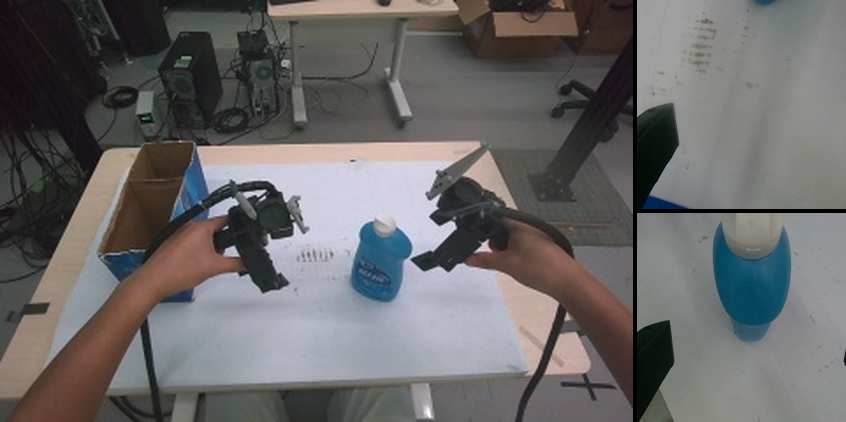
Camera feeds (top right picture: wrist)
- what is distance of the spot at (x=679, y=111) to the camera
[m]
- ~0.265 m.
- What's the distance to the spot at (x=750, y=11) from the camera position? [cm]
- ~24.5 cm.
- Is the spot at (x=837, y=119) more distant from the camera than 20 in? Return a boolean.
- False
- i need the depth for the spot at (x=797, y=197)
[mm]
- ~247 mm.
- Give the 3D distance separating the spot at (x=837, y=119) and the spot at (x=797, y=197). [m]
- ~0.115 m.
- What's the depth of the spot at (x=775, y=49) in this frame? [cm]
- ~24.2 cm.
